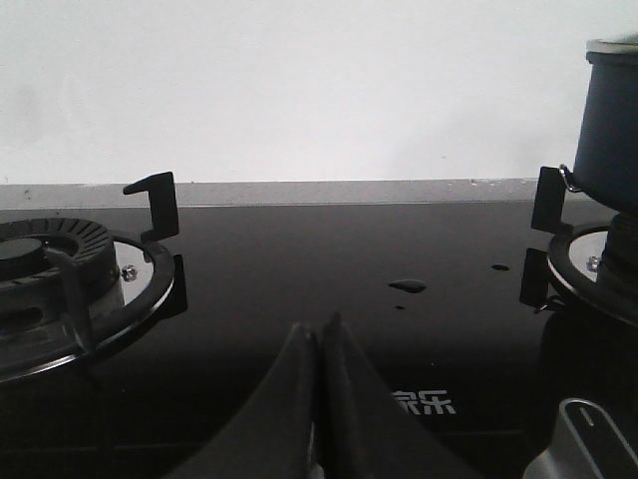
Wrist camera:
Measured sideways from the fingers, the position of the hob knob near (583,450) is 9.1 centimetres to the right.
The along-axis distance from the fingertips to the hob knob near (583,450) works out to 3.2 centimetres.
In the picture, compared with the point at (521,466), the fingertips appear higher.
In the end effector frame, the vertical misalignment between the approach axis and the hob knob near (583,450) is 6.1 centimetres down.
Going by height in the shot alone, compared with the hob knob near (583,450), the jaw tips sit higher.
